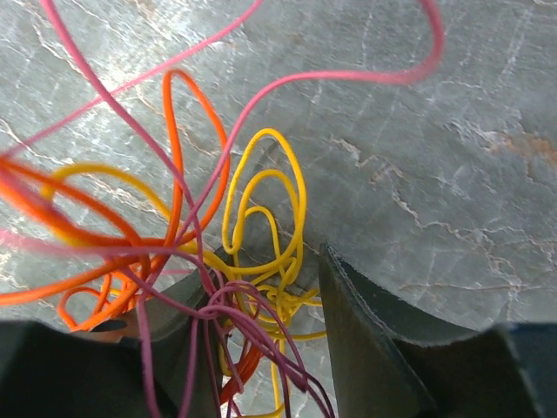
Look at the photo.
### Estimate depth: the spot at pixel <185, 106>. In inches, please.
Around 5.6 inches

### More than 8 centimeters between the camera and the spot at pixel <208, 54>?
Yep

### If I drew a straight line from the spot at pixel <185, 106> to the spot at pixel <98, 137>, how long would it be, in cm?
Around 3.8 centimeters

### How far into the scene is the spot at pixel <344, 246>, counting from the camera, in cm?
Around 15.2 centimeters

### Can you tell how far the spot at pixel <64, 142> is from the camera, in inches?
Around 5.9 inches

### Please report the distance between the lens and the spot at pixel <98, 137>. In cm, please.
Around 14.9 centimeters

